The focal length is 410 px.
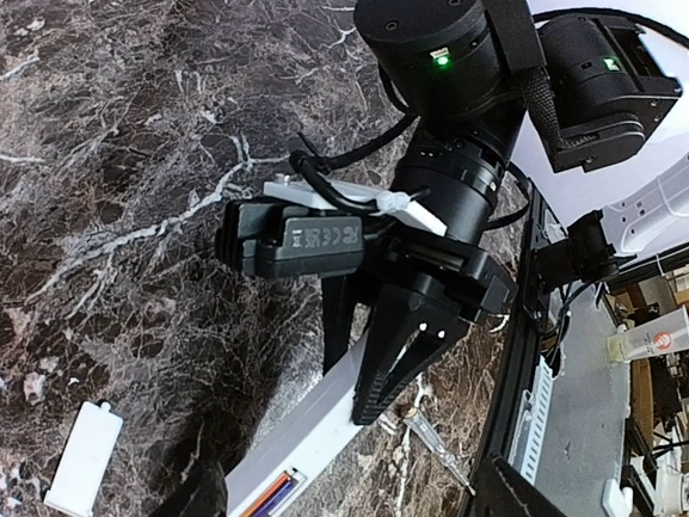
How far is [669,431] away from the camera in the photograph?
2.769 metres

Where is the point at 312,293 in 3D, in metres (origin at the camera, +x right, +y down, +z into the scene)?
(-0.024, 0.025, 0.298)

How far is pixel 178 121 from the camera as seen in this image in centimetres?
27.2

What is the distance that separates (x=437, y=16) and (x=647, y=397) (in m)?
2.466

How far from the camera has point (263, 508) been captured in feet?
0.570

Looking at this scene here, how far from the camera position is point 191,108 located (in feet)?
0.927

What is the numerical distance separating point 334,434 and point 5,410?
0.571 ft

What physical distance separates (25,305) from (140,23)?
0.798 feet

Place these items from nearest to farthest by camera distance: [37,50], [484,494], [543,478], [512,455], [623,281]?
[484,494]
[37,50]
[512,455]
[543,478]
[623,281]

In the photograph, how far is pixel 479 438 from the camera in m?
0.362

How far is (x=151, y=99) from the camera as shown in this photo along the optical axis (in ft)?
0.859

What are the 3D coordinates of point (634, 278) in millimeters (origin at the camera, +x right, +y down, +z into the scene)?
(591, 40, 690)

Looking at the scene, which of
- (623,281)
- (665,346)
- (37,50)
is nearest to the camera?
(37,50)

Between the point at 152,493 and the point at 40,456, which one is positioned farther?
the point at 152,493

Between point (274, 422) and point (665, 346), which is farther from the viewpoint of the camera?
point (665, 346)

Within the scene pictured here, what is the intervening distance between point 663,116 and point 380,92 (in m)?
0.341

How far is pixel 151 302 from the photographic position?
22.0cm

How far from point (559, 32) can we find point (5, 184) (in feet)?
1.070

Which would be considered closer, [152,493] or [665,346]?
[152,493]

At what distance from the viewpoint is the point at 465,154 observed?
0.198 meters

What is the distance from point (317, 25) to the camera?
0.429m

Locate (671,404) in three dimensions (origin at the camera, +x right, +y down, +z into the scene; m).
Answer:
(2.842, 1.253, 2.607)

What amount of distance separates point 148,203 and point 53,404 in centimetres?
13.5
